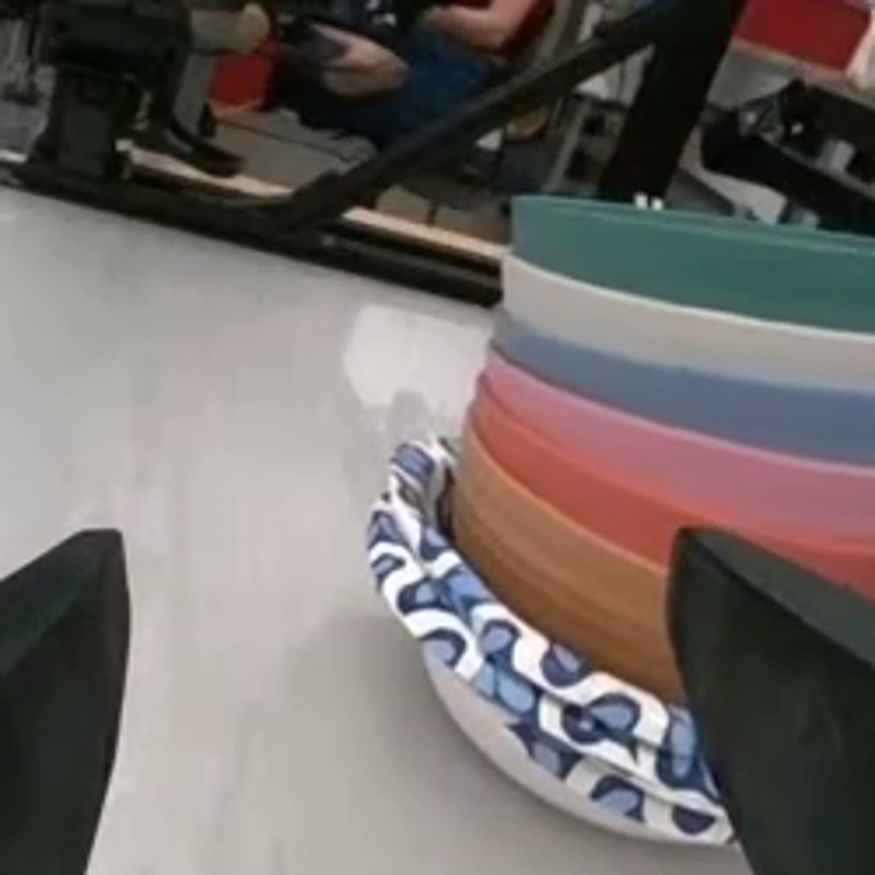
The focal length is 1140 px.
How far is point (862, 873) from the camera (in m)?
0.08
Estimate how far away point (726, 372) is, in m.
0.31
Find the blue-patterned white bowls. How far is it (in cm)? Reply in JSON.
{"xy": [512, 701], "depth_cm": 31.4}
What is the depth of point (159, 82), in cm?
74.9
